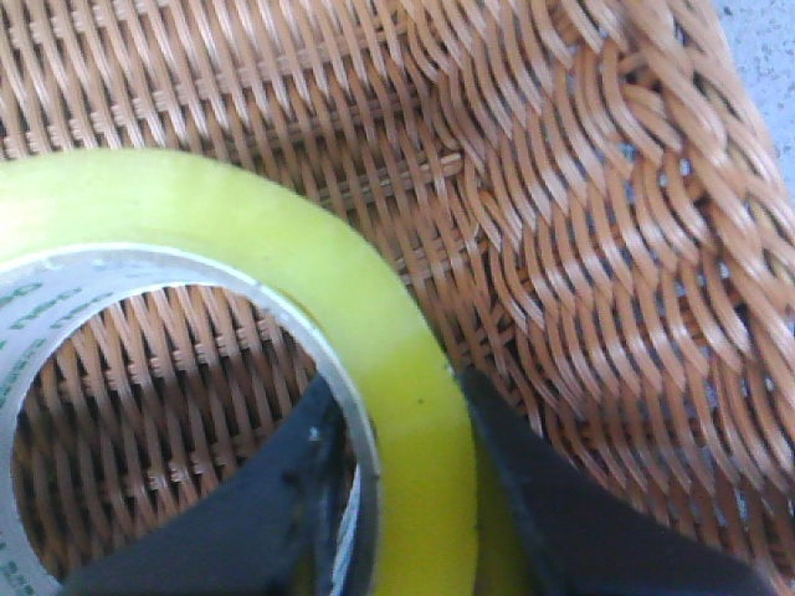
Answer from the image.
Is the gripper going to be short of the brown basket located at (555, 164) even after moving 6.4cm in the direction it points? no
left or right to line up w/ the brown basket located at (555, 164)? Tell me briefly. Looks like right.
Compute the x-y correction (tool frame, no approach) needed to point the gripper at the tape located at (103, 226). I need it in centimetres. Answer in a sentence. Adjust 4.4cm to the left and 4.6cm up.
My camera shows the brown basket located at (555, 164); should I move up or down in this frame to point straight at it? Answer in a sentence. Move the hand up.
